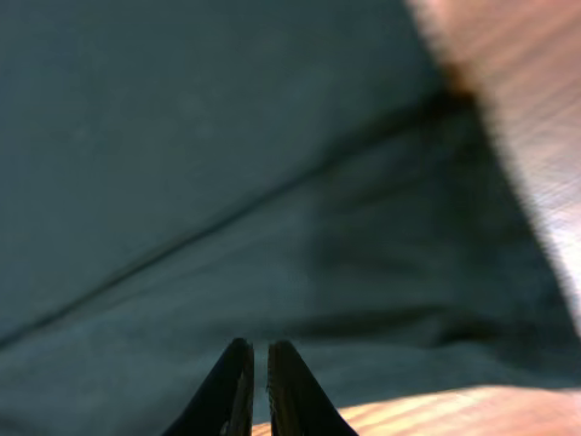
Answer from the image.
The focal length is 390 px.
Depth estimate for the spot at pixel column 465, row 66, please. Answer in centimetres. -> 12.8 centimetres
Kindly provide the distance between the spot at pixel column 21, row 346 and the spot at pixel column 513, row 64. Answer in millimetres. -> 331 millimetres
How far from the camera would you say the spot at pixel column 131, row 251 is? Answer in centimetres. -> 19.8 centimetres
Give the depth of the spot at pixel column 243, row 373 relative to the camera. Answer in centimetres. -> 7.5 centimetres
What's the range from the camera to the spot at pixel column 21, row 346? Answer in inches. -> 10.5 inches
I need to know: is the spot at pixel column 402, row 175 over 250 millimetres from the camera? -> No
